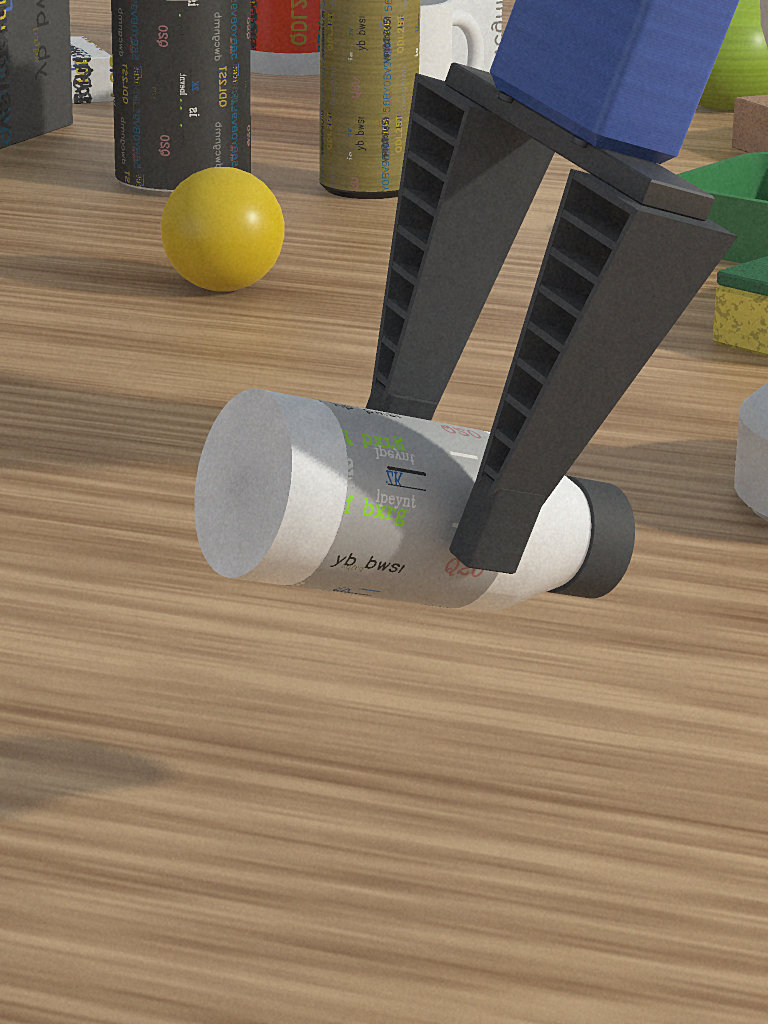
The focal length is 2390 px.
**I'm about to grab the ball at (222, 229). How wide is it?**
It measures about 2.2 inches.

**what's the real distance the bottle at (384, 508) to the ball at (222, 229)**
Around 21.2 inches, point to point.

